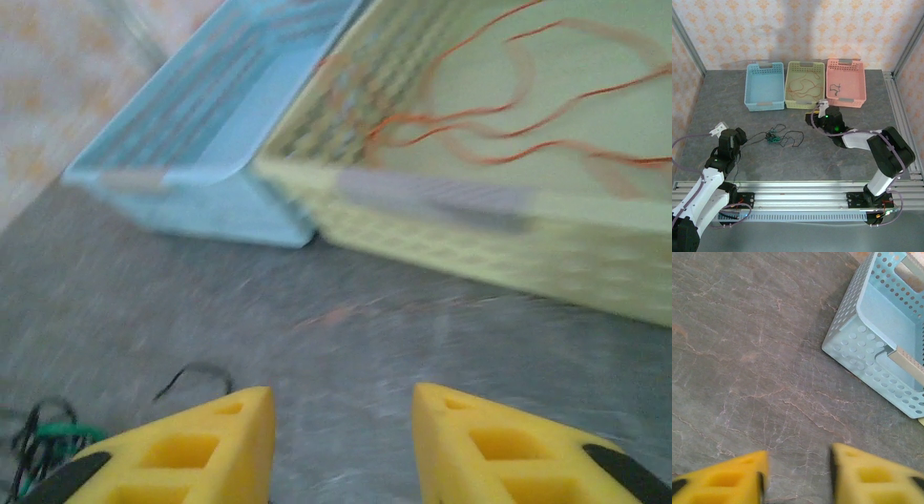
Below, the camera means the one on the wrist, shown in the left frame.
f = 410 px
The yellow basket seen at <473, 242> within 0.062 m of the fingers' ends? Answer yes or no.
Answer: No.
